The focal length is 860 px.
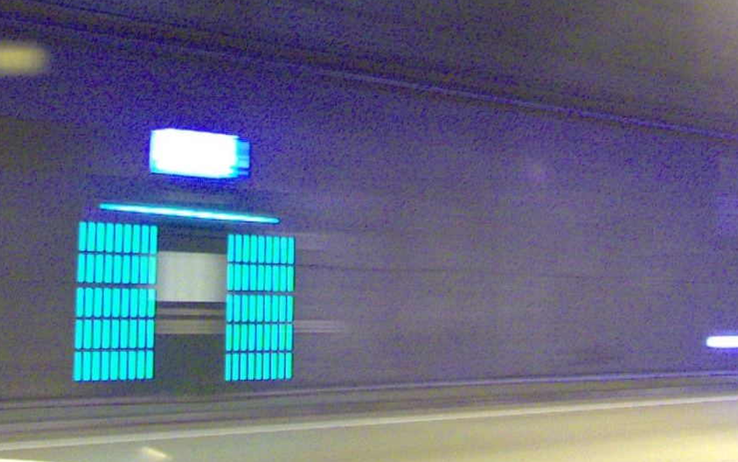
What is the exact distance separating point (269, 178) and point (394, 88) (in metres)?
2.34

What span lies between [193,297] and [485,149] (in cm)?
493

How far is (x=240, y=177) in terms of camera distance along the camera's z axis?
433 inches

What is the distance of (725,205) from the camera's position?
15.6 m

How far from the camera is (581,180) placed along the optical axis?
13885 millimetres

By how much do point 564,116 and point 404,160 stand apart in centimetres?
311

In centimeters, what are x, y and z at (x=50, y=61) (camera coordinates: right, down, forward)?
(-363, -184, 998)

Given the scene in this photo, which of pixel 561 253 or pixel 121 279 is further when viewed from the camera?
pixel 561 253

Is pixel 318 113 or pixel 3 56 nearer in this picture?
pixel 3 56

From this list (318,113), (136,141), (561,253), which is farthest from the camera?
(561,253)

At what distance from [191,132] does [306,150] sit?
1663 millimetres

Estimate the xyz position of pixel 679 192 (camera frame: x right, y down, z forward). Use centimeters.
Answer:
(544, -64, 1506)

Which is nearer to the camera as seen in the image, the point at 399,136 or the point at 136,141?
the point at 136,141

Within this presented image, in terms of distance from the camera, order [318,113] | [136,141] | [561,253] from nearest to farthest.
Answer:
[136,141]
[318,113]
[561,253]

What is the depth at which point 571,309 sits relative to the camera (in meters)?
13.6

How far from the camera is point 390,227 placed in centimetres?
1198

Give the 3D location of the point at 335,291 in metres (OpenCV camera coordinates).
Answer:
(-0.45, 0.79, 11.52)

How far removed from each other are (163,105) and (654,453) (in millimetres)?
6751

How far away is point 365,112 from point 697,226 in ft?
22.4

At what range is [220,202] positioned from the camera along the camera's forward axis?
424 inches

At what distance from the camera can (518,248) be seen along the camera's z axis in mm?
13129

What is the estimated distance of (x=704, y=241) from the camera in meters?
15.2

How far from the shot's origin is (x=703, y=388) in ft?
41.5
